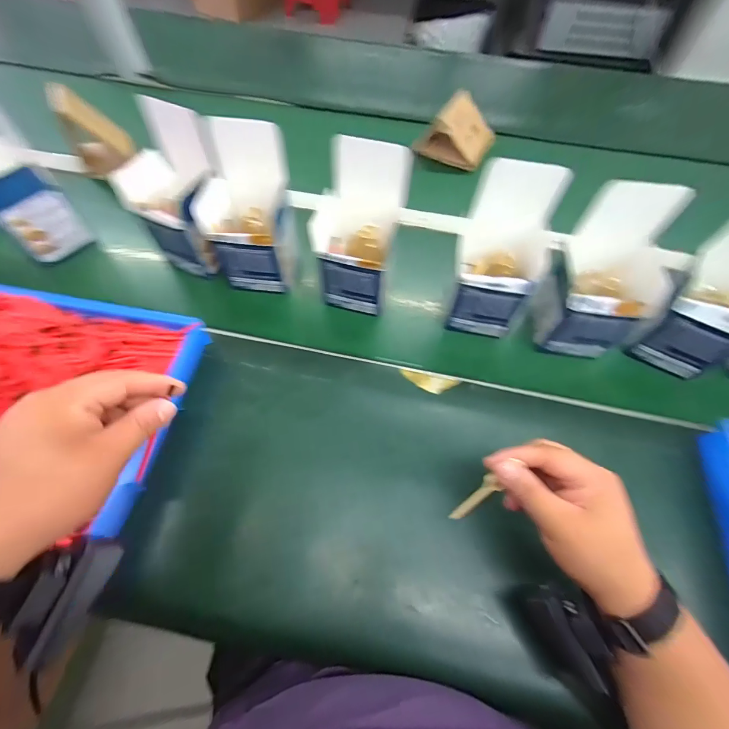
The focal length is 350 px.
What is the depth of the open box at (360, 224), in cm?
43.0
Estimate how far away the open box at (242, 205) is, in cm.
44.3
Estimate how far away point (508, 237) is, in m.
0.367
